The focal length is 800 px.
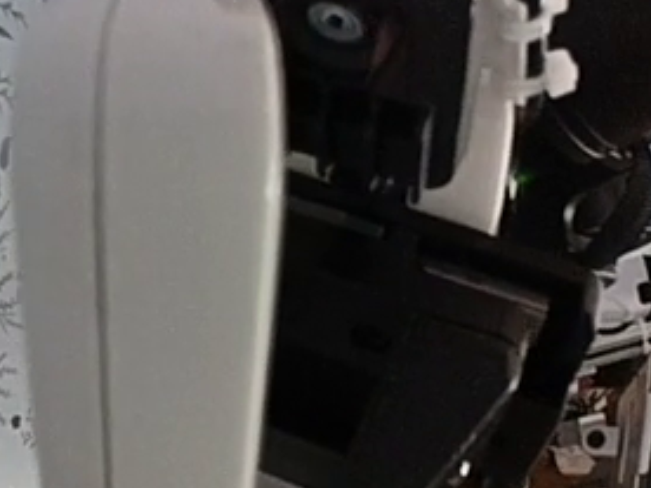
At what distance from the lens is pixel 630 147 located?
0.22 meters

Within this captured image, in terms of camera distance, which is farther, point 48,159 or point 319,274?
point 319,274

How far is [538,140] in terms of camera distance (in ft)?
0.69

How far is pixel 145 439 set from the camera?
0.169ft

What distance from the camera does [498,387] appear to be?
129 millimetres

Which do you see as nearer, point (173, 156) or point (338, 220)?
point (173, 156)

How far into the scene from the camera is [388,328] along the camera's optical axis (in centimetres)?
14.1

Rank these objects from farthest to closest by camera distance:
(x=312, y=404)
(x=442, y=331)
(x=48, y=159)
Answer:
(x=312, y=404), (x=442, y=331), (x=48, y=159)

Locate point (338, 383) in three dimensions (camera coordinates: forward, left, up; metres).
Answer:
(0.154, -0.003, -0.027)

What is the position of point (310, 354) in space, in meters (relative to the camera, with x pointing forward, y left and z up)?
(0.151, 0.003, -0.021)

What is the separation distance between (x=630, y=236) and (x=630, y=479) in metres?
0.61

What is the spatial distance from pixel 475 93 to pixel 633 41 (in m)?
0.09

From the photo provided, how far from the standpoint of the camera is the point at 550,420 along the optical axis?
16.1 cm

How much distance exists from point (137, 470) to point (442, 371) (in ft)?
0.28

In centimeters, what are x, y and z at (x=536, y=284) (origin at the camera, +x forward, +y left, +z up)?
(14.9, -4.0, -0.8)

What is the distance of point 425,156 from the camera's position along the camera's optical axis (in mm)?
112

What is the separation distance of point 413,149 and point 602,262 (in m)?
0.16

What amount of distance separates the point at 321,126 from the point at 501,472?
9.6 centimetres

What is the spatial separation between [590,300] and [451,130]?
0.192 ft

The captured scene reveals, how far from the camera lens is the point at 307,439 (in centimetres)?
16.3

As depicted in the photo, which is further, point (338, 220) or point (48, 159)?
point (338, 220)

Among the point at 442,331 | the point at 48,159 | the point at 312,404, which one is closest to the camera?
the point at 48,159

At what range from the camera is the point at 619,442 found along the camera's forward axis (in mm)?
903
